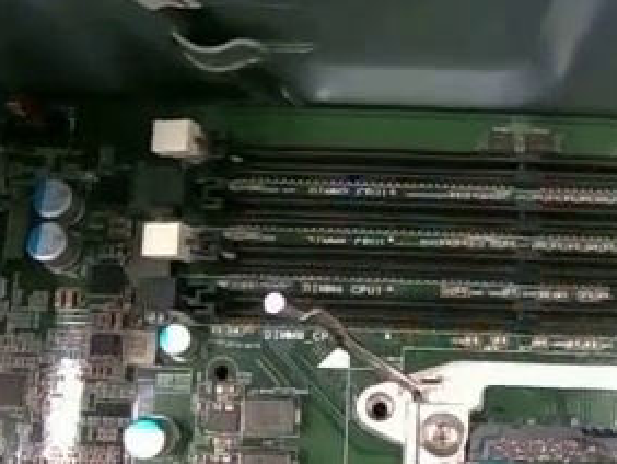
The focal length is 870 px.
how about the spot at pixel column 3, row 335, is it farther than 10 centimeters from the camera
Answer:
Yes
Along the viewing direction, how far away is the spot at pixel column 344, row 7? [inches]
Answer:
6
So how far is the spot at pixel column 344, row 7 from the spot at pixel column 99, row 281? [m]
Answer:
0.08
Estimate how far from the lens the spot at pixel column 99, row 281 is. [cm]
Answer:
18
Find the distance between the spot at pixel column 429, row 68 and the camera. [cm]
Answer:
18
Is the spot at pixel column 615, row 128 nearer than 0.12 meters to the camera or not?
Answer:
No
